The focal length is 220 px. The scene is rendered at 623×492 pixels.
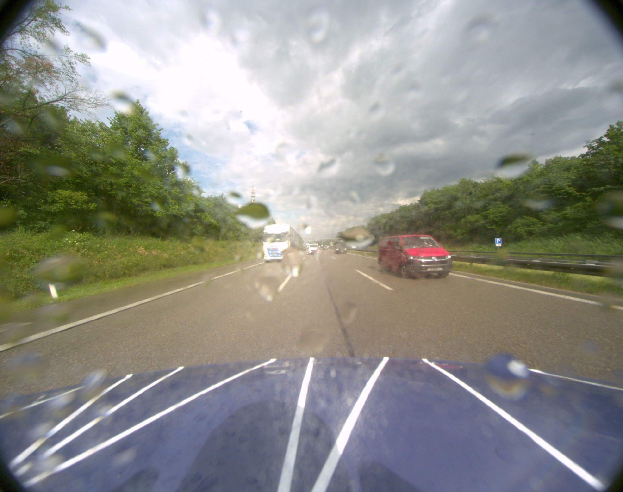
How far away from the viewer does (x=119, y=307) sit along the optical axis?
21.8ft

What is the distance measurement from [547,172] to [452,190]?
56.7ft

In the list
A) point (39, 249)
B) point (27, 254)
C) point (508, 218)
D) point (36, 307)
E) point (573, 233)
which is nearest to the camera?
point (36, 307)

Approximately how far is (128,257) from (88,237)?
2441mm

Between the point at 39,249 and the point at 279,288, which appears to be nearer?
the point at 279,288

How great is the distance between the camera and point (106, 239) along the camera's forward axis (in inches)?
631

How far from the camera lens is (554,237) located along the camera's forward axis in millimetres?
30833

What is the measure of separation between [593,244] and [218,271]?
40732 millimetres

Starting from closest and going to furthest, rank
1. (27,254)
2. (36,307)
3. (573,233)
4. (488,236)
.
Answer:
(36,307)
(27,254)
(573,233)
(488,236)

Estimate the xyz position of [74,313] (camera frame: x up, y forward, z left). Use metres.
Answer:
(-1.81, 6.08, 6.63)

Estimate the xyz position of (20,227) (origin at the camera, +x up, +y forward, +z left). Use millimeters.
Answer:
(1234, 13074, 17484)

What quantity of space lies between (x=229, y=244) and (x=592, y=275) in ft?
111

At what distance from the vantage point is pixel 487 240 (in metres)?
43.9

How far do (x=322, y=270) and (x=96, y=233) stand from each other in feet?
58.3

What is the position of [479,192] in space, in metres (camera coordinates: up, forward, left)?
(13.71, 53.85, -40.97)

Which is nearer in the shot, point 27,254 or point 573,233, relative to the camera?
point 27,254

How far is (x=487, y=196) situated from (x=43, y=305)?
6369 centimetres

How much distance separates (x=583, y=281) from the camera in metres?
6.78

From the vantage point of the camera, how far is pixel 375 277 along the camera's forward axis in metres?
10.8

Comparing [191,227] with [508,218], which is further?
[508,218]

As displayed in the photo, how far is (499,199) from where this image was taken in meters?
46.3

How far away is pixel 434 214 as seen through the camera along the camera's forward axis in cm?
6078

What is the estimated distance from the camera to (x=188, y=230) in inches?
1075
